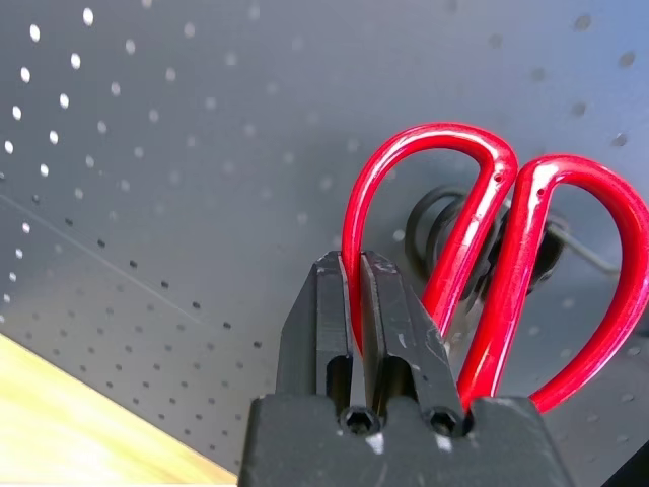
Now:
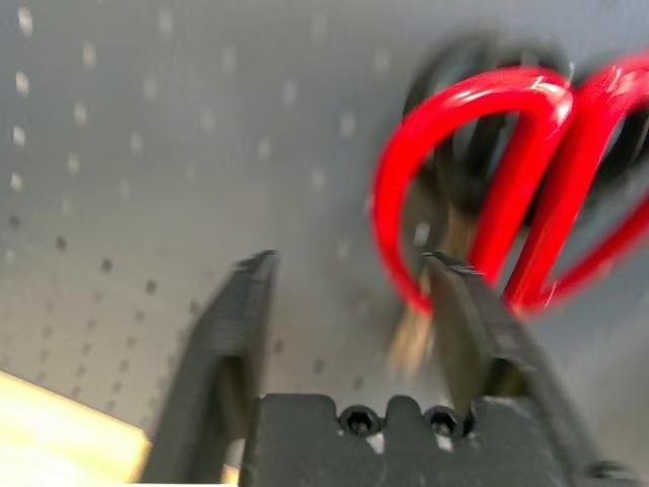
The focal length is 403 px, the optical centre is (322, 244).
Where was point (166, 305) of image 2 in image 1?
[202, 322]
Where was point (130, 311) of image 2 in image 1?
[171, 324]
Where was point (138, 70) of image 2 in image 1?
[222, 156]
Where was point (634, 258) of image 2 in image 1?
[552, 327]
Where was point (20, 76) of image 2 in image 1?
[137, 148]
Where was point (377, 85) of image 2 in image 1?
[384, 189]
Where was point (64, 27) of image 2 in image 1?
[178, 123]
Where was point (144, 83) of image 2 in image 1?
[224, 164]
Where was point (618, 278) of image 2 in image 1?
[541, 341]
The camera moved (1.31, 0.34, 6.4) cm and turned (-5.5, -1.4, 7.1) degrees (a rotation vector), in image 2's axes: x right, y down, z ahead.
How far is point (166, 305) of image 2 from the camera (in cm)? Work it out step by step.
In image 1: (202, 322)
Lens distortion: small
Corrected for the turn = (202, 322) rotated by (5.5, 1.4, -7.1) degrees = (222, 295)
Disparity in x = 222 − 166 = 56 px
Pixels from centre = 222 − 322 = -100 px
Depth = (focal length × move right − pixels from centre × move ahead) ÷ disparity = (403 × 1.31 − (-100) × 6.4) ÷ 56 = (527.93 − (-640)) ÷ 56 = 1167.93 ÷ 56 = 20.9 cm
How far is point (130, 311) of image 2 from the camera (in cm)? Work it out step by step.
In image 1: (171, 324)
Lens distortion: small
Corrected for the turn = (171, 324) rotated by (5.5, 1.4, -7.1) degrees = (193, 301)
Disparity in x = 193 − 130 = 63 px
Pixels from centre = 193 − 322 = -129 px
Depth = (focal length × move right − pixels from centre × move ahead) ÷ disparity = (403 × 1.31 − (-129) × 6.4) ÷ 63 = (527.93 − (-825.6)) ÷ 63 = 1353.53 ÷ 63 = 21.5 cm
